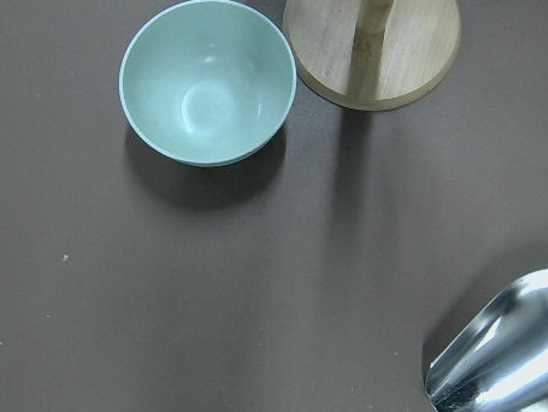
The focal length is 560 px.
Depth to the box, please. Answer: Not visible
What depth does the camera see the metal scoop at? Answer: About 0.414 m
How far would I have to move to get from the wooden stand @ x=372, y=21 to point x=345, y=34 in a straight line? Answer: About 0.030 m
